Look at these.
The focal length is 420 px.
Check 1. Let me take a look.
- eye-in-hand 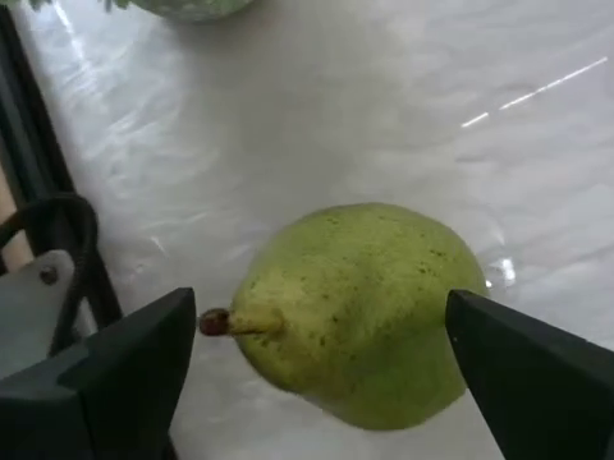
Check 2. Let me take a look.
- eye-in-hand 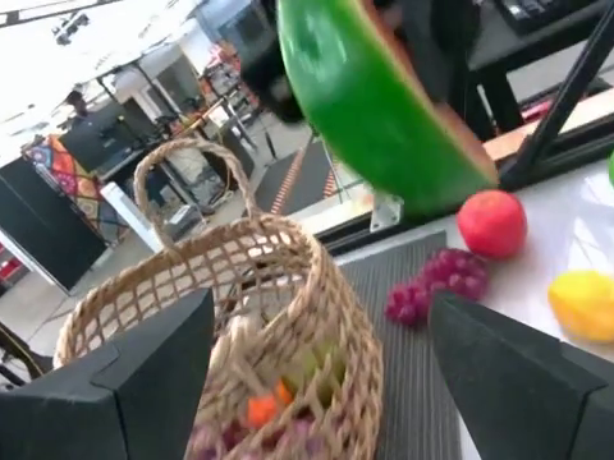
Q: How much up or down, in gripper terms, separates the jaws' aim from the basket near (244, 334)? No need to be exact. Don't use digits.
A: down ninety-five millimetres
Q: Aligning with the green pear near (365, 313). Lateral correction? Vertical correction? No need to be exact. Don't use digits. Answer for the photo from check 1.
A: right eleven millimetres and down one millimetre
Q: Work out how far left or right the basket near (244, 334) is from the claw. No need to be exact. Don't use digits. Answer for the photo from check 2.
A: left thirty-six millimetres
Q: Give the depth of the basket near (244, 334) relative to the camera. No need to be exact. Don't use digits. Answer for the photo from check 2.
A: two hundred sixty-four millimetres
